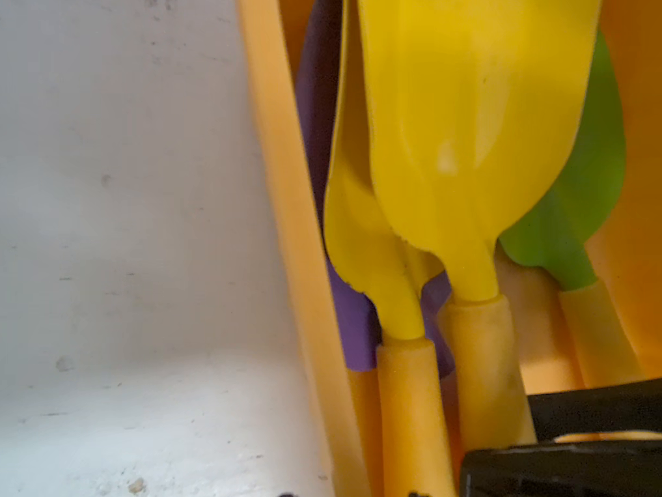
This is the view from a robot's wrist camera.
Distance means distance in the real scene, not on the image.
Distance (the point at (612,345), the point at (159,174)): 166 mm
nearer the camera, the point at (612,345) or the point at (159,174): the point at (159,174)
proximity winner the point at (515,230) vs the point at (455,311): the point at (455,311)
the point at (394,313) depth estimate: 130 mm
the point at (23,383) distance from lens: 117 mm
